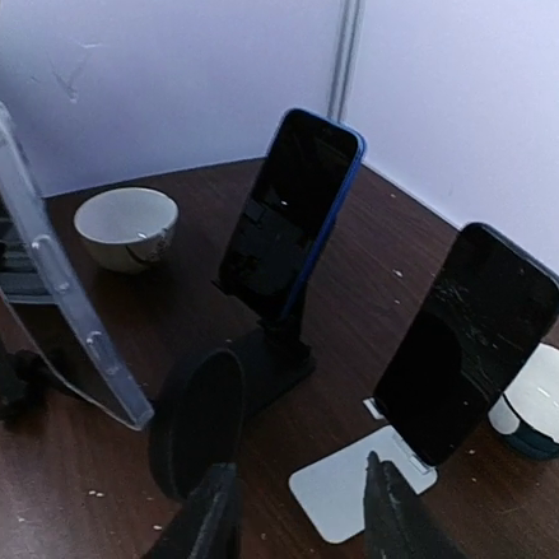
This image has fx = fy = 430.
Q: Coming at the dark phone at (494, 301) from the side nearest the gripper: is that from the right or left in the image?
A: left
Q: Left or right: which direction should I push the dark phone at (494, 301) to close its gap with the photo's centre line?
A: left
